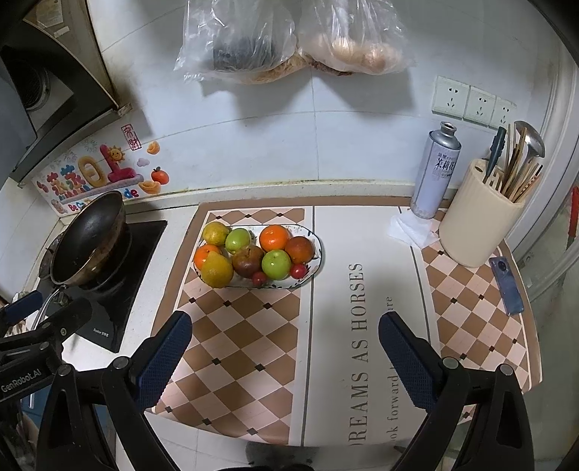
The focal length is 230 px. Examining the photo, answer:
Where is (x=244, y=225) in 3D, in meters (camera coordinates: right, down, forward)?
(-0.102, -0.023, 0.525)

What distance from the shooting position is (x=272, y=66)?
30.4 centimetres

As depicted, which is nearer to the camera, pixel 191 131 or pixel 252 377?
pixel 252 377

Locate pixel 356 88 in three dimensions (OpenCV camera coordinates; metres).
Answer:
(0.134, -0.294, 0.381)

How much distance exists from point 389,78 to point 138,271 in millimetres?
733

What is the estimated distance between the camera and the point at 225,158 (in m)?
0.54

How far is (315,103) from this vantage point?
41.9 centimetres

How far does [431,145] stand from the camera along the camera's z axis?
0.39 metres

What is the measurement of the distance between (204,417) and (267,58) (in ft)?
1.97

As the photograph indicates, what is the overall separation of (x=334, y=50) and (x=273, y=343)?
0.48 meters

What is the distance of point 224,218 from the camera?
59.1 cm

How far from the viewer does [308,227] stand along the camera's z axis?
53.8cm

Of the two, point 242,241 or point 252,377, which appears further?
point 242,241

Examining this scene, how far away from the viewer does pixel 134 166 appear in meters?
0.55

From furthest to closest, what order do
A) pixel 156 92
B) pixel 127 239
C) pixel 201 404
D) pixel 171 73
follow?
pixel 127 239 → pixel 156 92 → pixel 171 73 → pixel 201 404

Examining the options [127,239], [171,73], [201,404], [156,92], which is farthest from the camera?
[127,239]

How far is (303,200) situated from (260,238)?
188 mm

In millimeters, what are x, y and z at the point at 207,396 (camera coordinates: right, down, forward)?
(-144, 281, 316)

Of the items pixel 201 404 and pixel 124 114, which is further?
pixel 124 114

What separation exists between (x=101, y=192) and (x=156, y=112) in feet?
1.40

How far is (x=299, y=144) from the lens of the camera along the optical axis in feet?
1.65

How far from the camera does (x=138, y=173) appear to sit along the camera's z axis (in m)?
0.57

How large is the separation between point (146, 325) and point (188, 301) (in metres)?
0.12
